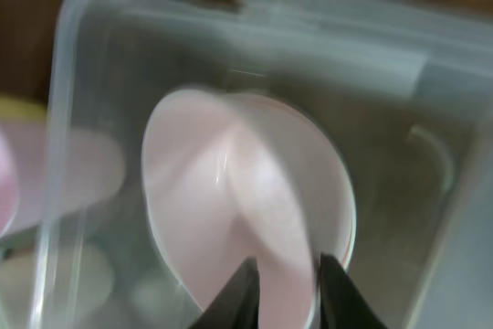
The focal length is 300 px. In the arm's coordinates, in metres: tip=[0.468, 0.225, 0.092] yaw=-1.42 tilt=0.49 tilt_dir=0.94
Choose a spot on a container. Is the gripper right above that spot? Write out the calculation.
Container: at (435, 91)
Where the gripper would land: (337, 207)
Offset right in the image ≈ 0.052 m
Offset up in the image ≈ 0.068 m
Image right, in the arm's axes = (cos(yaw), sin(yaw)) = (cos(-1.42), sin(-1.42)) = (0.150, -0.989)
Image up, in the arm's axes = (-sin(yaw), cos(yaw)) = (0.989, 0.150)
Move = offset right × image right + offset up × image up = 0.052 × (0.150, -0.989) + 0.068 × (0.989, 0.150) = (0.075, -0.041) m
Target = tip + move = (0.468, 0.225) + (0.075, -0.041) = (0.543, 0.184) m
Length of the move = √(0.075² + (-0.041)²) = 0.085 m
Lined up (within 0.02 m)? 0.085 ≥ 0.02, so no
